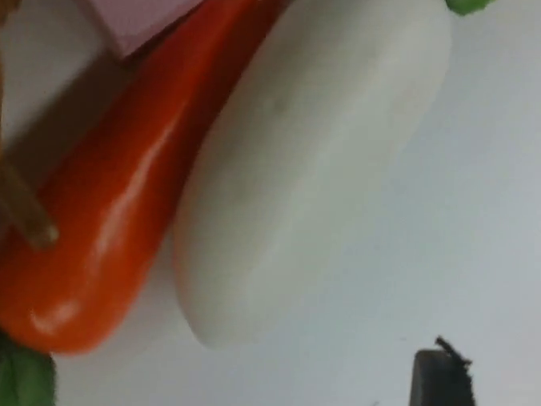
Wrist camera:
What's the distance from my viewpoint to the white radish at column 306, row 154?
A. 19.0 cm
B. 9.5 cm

A.

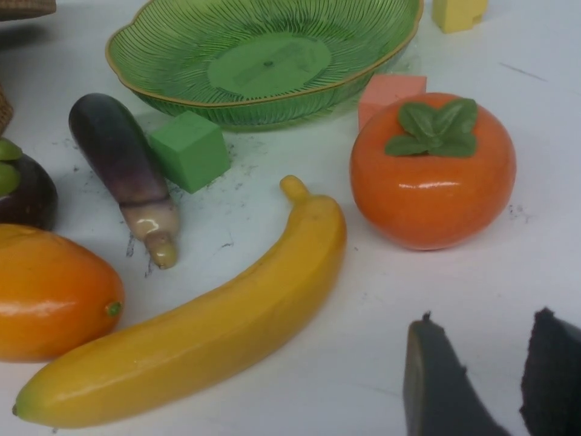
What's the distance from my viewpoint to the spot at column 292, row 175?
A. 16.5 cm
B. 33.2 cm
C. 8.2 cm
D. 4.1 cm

B.

